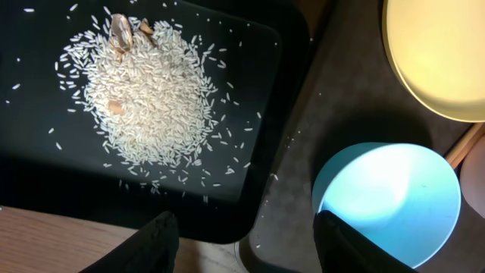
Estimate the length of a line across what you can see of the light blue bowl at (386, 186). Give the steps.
Physical size: about 11.5 cm
Edge pixels: (331, 157), (453, 227)
Apparent size = sqrt((453 - 331)^2 + (227 - 157)^2) = 141 px
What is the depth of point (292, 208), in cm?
23.9
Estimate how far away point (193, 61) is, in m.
0.20
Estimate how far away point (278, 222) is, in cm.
24.2
